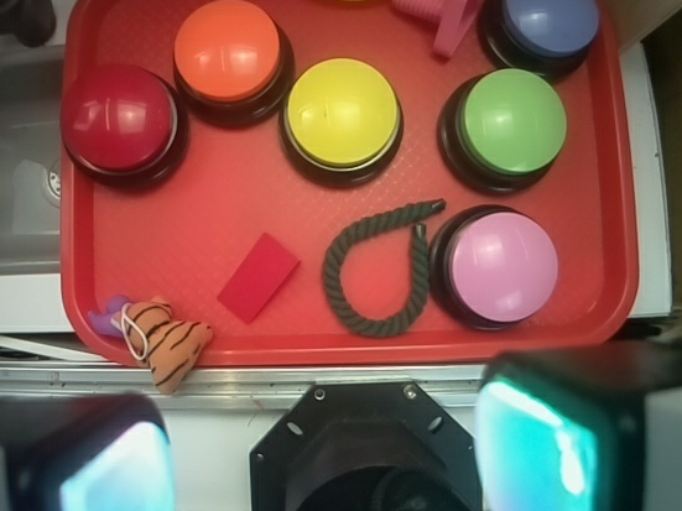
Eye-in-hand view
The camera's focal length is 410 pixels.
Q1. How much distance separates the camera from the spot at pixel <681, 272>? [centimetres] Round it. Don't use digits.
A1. thirty-three centimetres

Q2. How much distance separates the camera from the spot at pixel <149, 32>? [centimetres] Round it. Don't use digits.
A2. twenty-nine centimetres

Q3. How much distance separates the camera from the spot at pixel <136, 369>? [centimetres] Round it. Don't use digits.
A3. twenty-seven centimetres

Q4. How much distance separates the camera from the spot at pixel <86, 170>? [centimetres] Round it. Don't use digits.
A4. twenty-six centimetres

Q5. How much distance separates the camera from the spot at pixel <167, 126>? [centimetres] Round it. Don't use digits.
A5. twenty-six centimetres

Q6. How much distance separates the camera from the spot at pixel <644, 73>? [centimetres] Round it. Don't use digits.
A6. thirty-five centimetres

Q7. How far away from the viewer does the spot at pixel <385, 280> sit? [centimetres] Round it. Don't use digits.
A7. twenty-nine centimetres

